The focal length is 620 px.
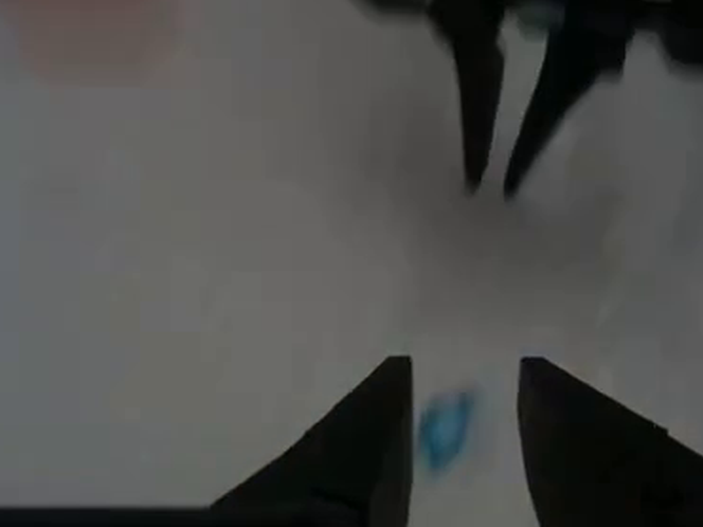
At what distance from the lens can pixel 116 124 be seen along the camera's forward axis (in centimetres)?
35.9

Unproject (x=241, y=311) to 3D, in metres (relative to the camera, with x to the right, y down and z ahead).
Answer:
(-0.050, 0.023, 0.291)

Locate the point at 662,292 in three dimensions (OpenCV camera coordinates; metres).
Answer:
(0.152, 0.014, 0.285)

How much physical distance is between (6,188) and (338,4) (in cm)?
22.6

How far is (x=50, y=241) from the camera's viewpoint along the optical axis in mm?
318

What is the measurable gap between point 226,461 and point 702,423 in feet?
0.668

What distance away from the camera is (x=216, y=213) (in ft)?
1.057

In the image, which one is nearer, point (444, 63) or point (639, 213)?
point (639, 213)

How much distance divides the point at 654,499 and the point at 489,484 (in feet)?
0.653

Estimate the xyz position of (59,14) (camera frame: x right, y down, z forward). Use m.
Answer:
(-0.183, -0.157, 0.412)

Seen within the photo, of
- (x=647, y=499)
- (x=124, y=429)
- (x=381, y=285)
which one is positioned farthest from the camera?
(x=381, y=285)

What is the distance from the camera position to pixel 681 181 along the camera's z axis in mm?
321

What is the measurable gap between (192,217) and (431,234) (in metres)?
0.121

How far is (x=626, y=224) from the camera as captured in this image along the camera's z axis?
0.307 metres

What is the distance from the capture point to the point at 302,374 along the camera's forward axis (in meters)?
0.273

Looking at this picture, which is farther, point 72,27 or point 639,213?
point 72,27

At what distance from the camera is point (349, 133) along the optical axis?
348 mm

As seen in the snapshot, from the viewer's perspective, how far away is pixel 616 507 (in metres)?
0.064

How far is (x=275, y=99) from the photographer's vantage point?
14.36 inches

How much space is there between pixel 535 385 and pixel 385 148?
262 mm

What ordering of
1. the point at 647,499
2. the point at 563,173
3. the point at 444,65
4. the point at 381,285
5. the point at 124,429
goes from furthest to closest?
the point at 444,65 > the point at 563,173 > the point at 381,285 > the point at 124,429 > the point at 647,499

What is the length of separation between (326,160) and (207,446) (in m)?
0.161

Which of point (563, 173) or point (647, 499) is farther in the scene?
point (563, 173)
